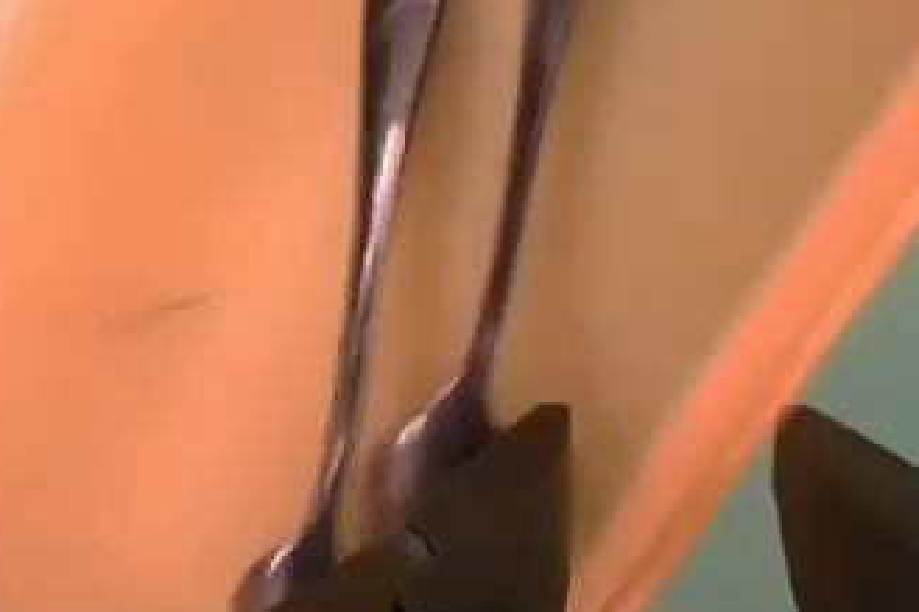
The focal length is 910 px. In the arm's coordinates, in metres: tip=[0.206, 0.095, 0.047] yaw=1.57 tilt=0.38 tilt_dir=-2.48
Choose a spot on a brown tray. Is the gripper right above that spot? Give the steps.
Brown tray: pixel (892, 26)
Going straight down, the gripper lands at: (728, 370)
Gap right in the picture ≈ 0.029 m
Gap up in the picture ≈ 0.063 m
Picture right, in the arm's axes = (cos(yaw), sin(yaw)) = (cos(1.57), sin(1.57)) = (0.001, 1.000)
Picture up, in the arm's axes = (-sin(yaw), cos(yaw)) = (-1.000, 0.001)
Move = gap right × picture right + gap up × picture up = 0.029 × (0.001, 1.000) + 0.063 × (-1.000, 0.001) = (-0.063, 0.029) m
Target = tip + move = (0.206, 0.095) + (-0.063, 0.029) = (0.143, 0.124) m
Distance to move = √((-0.063)² + 0.029²) = 0.069 m
Lined up (within 0.02 m)? 0.069 ≥ 0.02, so no
